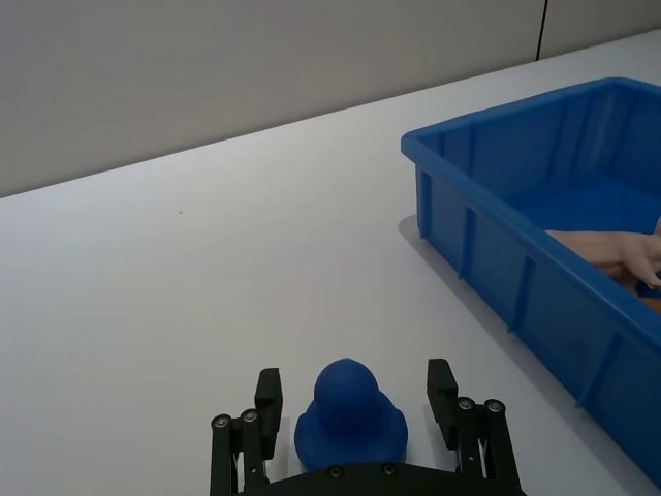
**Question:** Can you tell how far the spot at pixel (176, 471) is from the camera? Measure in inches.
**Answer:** 6.7 inches

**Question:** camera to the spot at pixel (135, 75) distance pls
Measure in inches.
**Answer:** 15.6 inches

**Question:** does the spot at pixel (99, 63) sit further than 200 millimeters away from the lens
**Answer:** yes

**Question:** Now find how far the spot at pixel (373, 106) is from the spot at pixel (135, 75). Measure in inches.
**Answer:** 9.8 inches

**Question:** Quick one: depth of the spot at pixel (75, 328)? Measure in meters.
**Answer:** 0.239 meters

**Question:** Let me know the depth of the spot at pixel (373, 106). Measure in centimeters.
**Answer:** 46.4 centimeters

